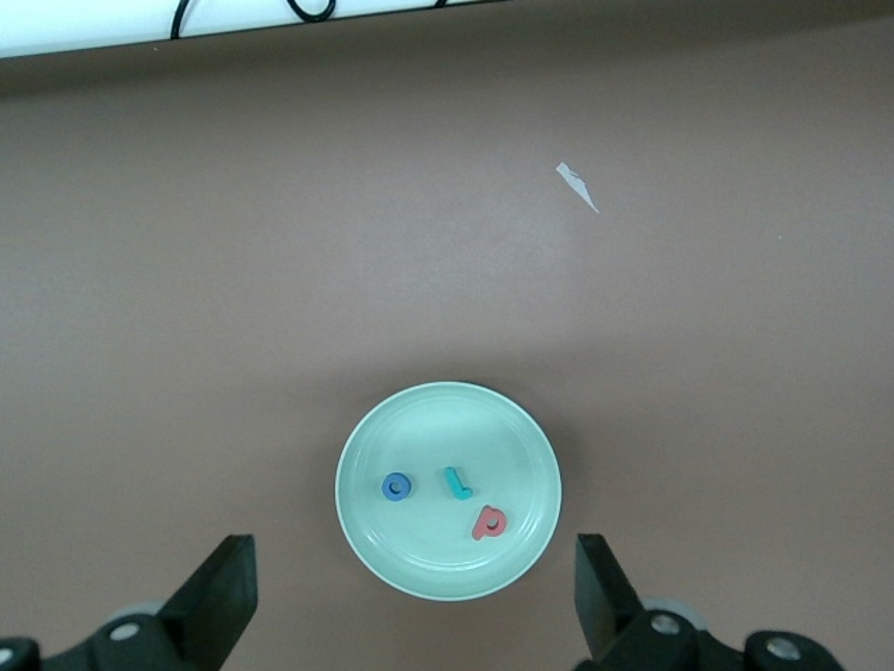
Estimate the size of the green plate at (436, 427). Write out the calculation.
Physical size ≈ 19.6 cm
Edges: (369, 412), (526, 569)
Size in pixels = √((526 - 369)² + (569 - 412)²) = 222 px
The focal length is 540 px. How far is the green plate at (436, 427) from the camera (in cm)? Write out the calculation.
Distance = focal length × physical size / size in pixels = 540 × 19.6 / 222 = 47.7 cm
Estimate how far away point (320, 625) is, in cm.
51.4
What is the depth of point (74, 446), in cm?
50.7
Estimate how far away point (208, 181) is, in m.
0.48
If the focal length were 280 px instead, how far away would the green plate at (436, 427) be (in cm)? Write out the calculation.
Distance = focal length × physical size / size in pixels = 280 × 19.6 / 222 = 24.7 cm
